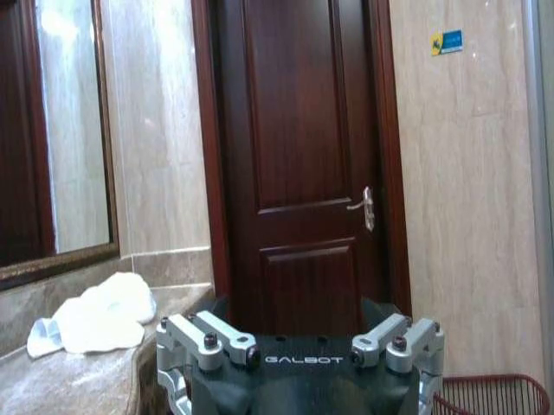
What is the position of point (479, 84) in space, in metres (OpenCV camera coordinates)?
(0.793, -0.380, 1.123)

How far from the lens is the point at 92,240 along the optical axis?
1263 mm

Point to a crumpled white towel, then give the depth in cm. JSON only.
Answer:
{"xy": [95, 316], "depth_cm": 75.5}

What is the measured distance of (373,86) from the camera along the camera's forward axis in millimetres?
1207

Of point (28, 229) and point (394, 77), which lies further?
point (28, 229)

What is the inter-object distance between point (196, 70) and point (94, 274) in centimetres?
72.4

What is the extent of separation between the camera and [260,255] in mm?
1305

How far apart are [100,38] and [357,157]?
115.3cm

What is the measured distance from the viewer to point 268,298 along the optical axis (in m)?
1.307

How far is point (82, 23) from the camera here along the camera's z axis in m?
1.243

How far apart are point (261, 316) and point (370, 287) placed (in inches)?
19.82

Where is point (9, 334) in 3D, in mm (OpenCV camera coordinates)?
(-703, 240, 727)

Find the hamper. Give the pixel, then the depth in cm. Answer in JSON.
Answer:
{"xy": [493, 393], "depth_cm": 112.3}

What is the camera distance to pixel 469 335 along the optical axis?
3.717 feet

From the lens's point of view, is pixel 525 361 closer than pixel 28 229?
Yes

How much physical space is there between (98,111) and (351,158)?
1079mm

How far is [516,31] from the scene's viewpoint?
1108 millimetres

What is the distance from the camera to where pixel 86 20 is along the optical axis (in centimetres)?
125.2
